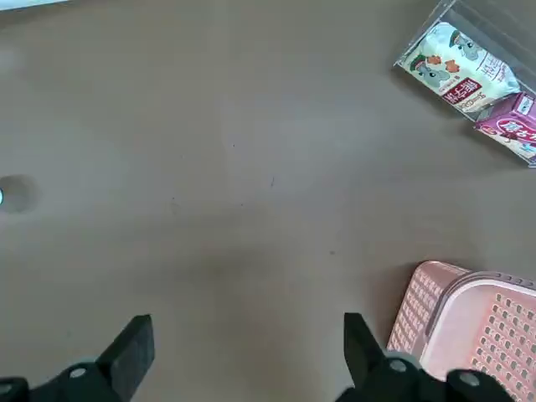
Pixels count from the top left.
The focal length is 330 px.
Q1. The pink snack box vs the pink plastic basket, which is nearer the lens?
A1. the pink snack box

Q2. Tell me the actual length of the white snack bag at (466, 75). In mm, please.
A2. 149 mm

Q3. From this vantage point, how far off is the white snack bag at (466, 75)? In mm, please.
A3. 484 mm

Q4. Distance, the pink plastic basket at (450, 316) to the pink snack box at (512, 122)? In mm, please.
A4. 370 mm

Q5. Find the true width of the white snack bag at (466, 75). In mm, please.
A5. 96 mm

